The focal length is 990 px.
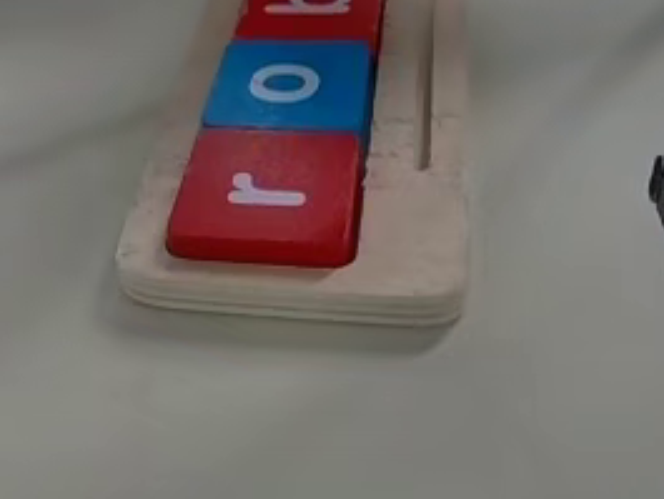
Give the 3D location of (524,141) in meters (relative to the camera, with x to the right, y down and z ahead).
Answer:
(0.037, -0.021, 0.195)

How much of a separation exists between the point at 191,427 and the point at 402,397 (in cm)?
3.2

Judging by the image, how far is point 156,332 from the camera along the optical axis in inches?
6.47

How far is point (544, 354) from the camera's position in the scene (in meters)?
0.16

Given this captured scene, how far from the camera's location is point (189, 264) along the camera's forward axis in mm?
166

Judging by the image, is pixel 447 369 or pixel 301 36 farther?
pixel 301 36

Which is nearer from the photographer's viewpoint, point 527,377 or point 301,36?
point 527,377

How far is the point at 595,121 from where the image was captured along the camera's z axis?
199 mm

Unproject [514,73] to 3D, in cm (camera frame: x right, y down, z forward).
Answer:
(3.9, -3.7, 21.1)

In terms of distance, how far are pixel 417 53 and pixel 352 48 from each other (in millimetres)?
15

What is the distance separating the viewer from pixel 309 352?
0.16m

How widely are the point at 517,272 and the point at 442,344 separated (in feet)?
0.07

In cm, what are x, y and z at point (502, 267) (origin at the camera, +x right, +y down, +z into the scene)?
(2.8, 0.3, 17.2)

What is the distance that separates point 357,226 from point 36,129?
0.08 meters

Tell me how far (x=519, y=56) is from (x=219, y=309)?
0.09 m

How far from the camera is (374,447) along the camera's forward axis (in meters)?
0.15

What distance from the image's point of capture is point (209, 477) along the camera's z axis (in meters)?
0.14

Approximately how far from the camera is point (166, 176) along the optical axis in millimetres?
181

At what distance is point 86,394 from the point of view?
156 millimetres

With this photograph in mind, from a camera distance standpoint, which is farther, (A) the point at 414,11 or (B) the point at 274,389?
(A) the point at 414,11
